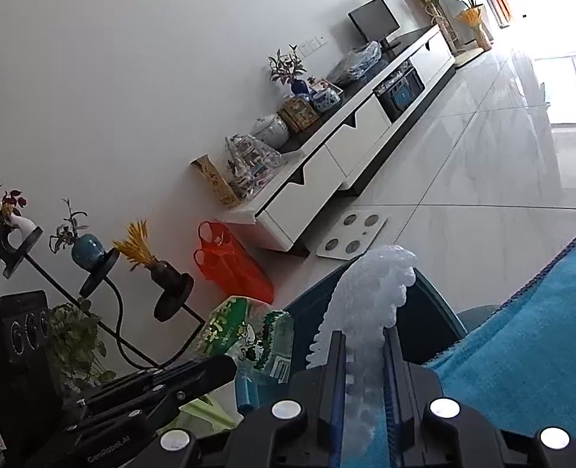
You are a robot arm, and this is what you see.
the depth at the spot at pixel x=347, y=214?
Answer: 172.6 centimeters
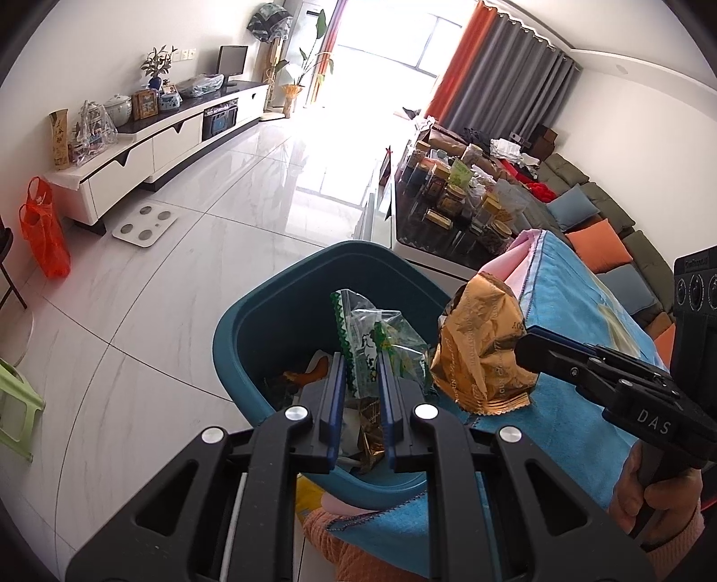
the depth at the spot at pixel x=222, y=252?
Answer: 105.5 centimeters
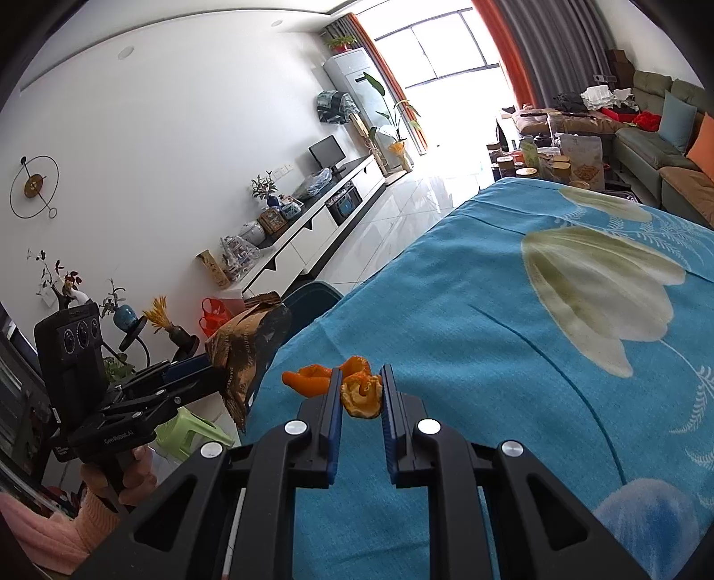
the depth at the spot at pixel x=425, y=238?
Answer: 28.1 centimeters
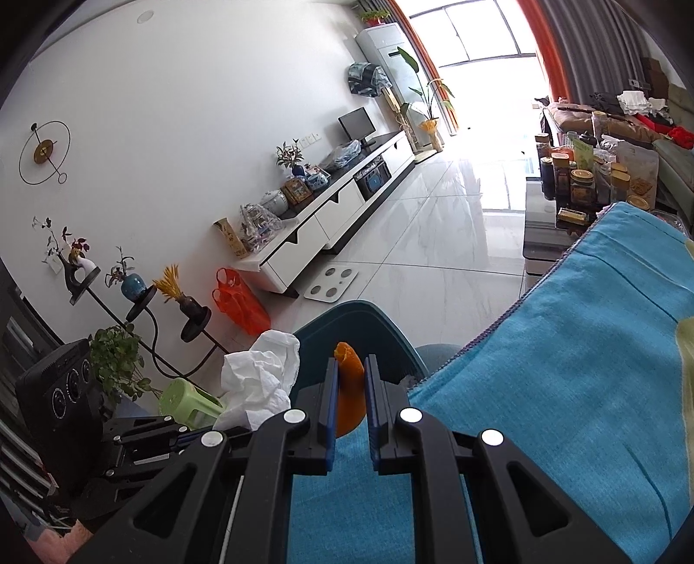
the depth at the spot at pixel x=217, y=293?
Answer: 142.1 centimeters
